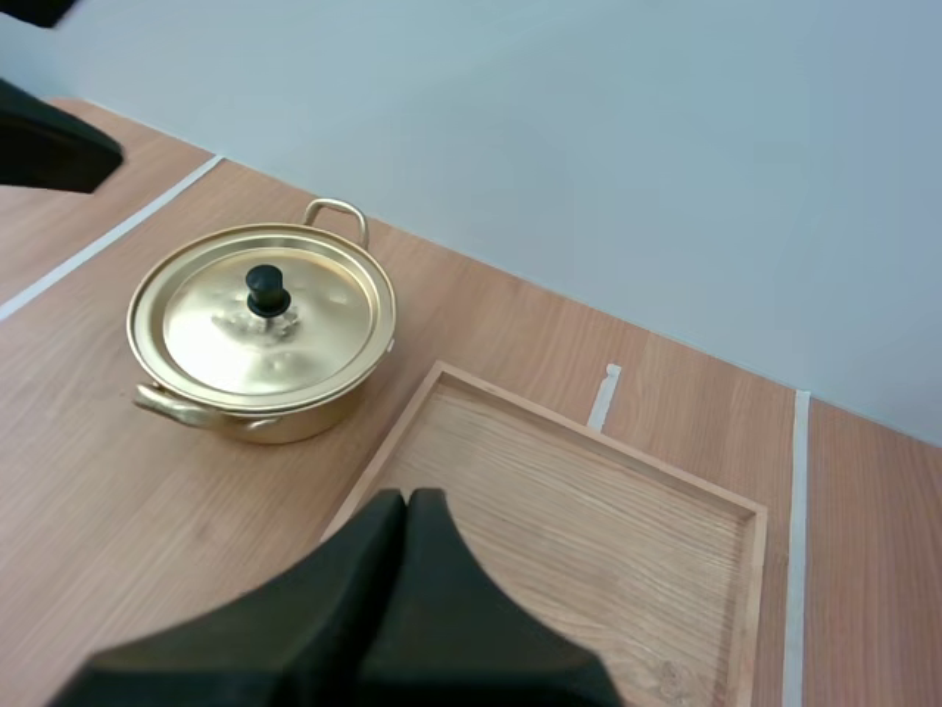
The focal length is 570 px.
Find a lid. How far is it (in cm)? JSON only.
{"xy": [317, 317], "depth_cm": 37.6}
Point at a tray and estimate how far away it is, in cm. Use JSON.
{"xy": [589, 500], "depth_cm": 39.6}
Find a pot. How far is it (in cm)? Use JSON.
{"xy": [280, 420], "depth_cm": 34.8}
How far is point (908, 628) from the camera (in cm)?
38.0
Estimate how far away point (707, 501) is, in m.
0.41
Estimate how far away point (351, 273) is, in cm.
41.6
